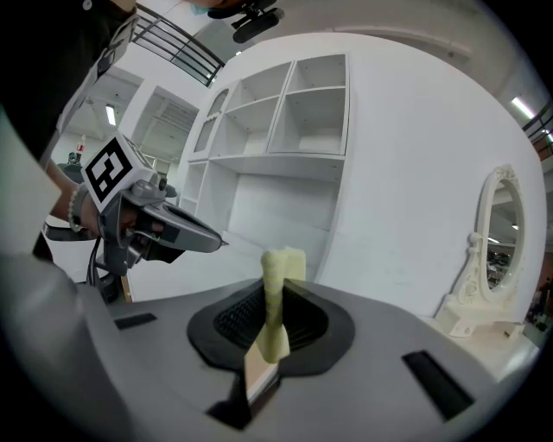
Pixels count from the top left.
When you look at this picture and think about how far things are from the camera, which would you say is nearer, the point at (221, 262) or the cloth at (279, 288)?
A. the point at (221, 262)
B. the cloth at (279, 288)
B. the cloth at (279, 288)
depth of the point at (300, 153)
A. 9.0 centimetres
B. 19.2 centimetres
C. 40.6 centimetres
C. 40.6 centimetres
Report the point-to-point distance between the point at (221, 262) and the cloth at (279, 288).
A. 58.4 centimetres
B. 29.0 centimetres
A. 58.4 centimetres
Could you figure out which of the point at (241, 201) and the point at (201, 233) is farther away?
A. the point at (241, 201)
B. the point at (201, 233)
A. the point at (241, 201)
